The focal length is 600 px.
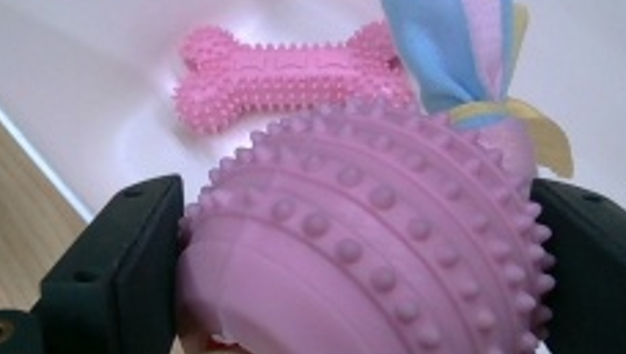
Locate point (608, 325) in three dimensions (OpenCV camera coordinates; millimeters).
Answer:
(39, 20, 79)

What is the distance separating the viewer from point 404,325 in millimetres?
74

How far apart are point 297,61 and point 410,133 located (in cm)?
21.1

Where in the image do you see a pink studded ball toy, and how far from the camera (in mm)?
[372,284], 74 mm

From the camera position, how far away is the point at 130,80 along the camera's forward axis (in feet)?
1.000

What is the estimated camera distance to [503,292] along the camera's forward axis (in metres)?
0.082

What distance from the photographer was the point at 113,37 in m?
0.281

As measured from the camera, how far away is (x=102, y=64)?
286mm

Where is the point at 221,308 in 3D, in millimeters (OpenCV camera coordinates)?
(-12, 18, 80)

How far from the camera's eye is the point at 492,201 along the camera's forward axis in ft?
0.273

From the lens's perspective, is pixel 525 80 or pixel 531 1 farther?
pixel 525 80

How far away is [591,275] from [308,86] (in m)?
0.217

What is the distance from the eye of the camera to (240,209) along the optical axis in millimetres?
84

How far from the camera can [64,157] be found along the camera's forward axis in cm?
26.3

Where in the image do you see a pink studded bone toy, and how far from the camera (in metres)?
(286,78), 0.289 metres

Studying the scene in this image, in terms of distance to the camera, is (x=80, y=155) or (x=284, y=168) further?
(x=80, y=155)

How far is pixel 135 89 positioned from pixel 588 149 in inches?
8.66

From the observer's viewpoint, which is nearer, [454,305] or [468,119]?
[454,305]

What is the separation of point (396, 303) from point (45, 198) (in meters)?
0.273
